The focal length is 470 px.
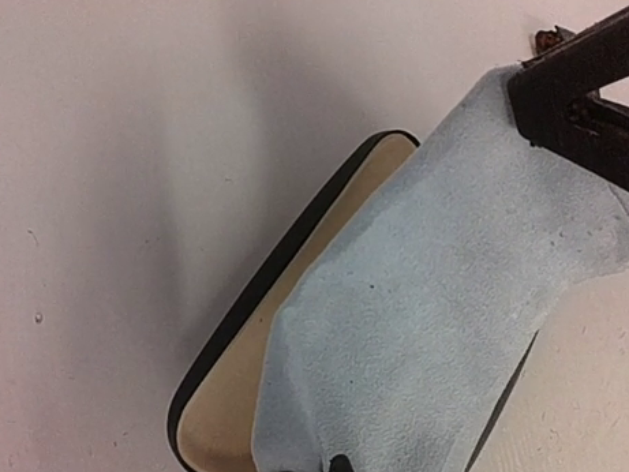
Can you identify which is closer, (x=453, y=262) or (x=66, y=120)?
(x=453, y=262)

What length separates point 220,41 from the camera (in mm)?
251

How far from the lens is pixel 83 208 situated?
0.205m

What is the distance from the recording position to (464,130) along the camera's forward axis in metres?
0.110

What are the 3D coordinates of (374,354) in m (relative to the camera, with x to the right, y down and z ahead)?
(0.014, 0.028, 0.110)

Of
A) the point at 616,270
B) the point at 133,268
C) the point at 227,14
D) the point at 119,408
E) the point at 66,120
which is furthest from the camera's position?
the point at 227,14

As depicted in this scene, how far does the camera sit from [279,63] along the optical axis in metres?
0.250

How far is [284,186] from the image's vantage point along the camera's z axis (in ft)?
0.729

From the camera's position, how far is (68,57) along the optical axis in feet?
0.774

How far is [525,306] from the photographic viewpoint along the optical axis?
0.393 feet

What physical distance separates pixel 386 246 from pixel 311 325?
26mm

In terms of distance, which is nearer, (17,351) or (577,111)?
(577,111)

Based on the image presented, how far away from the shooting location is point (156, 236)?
0.673 feet

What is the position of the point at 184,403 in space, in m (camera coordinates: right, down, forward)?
(-0.041, 0.053, 0.138)

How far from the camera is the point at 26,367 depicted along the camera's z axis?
0.175 meters

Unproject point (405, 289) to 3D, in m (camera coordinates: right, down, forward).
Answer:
(0.023, 0.013, 0.114)

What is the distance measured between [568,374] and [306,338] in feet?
0.564

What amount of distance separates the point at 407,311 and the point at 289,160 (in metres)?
0.132

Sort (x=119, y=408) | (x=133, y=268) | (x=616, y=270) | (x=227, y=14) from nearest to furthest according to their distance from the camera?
(x=616, y=270) → (x=119, y=408) → (x=133, y=268) → (x=227, y=14)

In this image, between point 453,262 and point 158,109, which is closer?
point 453,262

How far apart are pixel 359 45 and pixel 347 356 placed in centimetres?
21.2

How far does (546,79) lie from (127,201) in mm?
185

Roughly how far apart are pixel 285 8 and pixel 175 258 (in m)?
0.171
